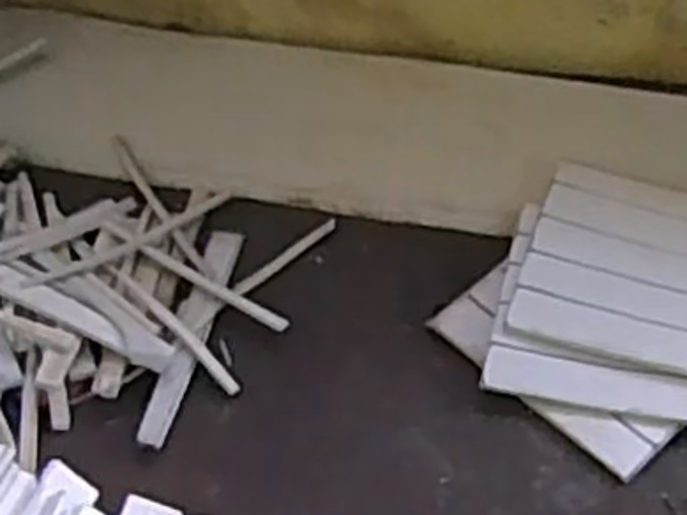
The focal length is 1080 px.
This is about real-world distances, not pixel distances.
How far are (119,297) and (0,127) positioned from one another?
133 millimetres

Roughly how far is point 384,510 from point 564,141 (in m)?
0.21

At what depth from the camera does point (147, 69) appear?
60.2cm

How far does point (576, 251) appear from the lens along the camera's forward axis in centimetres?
46.8

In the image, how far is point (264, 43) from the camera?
612 mm

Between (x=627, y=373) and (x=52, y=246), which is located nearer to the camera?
(x=627, y=373)

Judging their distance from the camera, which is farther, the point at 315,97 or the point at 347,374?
the point at 315,97

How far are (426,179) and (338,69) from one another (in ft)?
0.33

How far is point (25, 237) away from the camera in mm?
505

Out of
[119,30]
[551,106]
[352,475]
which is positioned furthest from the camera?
[119,30]

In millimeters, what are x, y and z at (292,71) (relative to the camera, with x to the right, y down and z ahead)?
(-26, -100, 597)

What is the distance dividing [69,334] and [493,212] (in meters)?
0.20

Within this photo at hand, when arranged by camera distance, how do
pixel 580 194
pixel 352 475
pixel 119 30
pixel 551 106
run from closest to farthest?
1. pixel 352 475
2. pixel 580 194
3. pixel 551 106
4. pixel 119 30

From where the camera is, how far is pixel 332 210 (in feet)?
1.71

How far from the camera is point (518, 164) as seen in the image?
522 millimetres

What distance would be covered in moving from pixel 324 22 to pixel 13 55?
0.16 m

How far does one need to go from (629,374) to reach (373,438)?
0.11 metres

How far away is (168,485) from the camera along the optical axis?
43.3 centimetres

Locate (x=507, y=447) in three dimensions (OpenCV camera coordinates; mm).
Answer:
(67, 77, 430)

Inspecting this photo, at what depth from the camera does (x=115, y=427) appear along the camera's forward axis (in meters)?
0.45

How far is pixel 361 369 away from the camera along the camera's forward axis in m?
0.46

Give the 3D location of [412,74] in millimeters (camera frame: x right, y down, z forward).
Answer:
(38, -97, 580)
